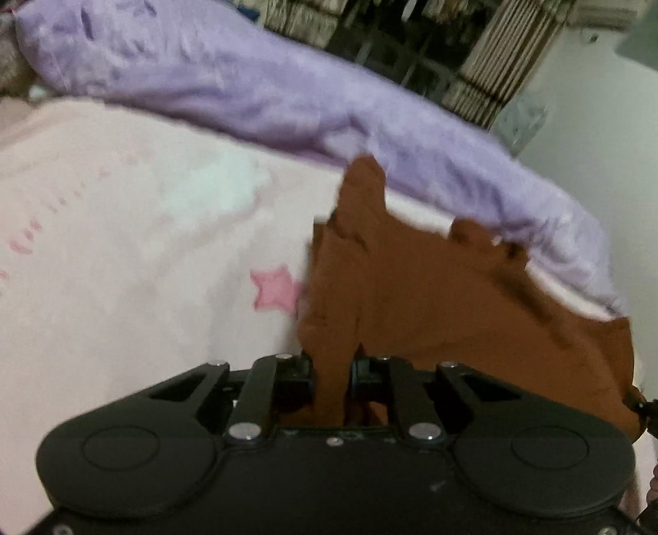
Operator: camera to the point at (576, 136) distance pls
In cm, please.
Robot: 155.4 cm.
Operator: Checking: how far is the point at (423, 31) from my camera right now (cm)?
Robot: 236.3 cm.
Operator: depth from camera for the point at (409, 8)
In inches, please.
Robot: 85.5 in.
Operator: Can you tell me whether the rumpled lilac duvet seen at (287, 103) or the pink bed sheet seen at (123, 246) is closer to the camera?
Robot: The pink bed sheet.
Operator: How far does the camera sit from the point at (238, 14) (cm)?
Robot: 116.5 cm.
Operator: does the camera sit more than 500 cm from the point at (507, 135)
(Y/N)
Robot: N.
